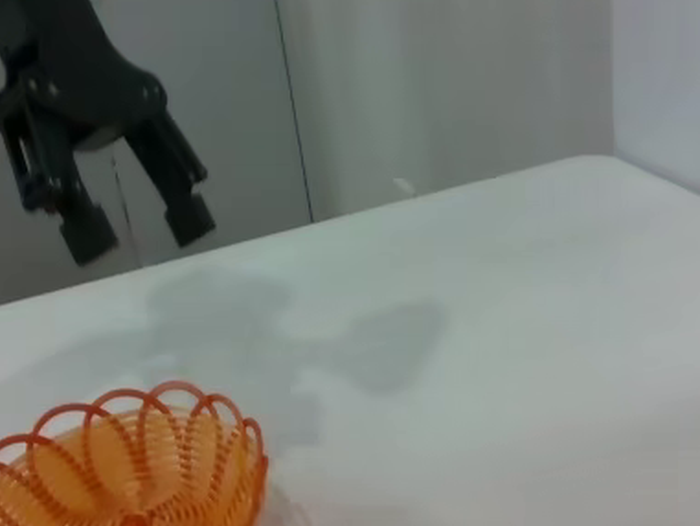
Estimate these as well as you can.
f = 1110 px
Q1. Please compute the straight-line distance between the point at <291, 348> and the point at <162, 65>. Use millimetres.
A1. approx. 1225 mm

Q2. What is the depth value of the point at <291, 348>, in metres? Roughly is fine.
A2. approx. 0.65 m

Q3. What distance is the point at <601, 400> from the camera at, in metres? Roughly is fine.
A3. approx. 0.57 m

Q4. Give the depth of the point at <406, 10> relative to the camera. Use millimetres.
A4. approx. 1285 mm

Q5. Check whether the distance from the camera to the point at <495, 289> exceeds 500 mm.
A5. yes

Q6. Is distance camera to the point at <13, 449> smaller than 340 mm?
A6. no

